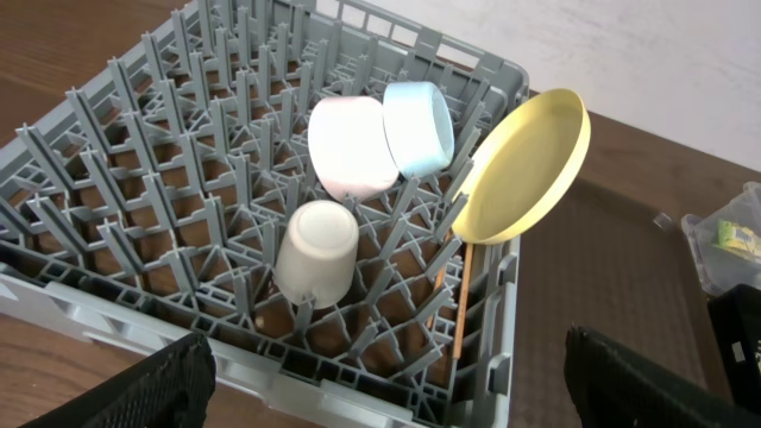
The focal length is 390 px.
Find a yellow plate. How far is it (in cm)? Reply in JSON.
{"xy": [529, 155], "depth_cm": 41.8}
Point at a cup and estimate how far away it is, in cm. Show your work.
Position in the image: (318, 247)
Edges: (281, 245), (355, 262)
Span in pixels = √((355 − 281)² + (262 − 245)²) = 76 px
Actual span ≈ 6.2 cm
Depth = focal length × actual span ÷ span in pixels = 390 × 6.2 ÷ 76 = 31.8 cm
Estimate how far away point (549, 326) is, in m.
0.438
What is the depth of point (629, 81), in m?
0.657
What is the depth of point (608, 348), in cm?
7.9
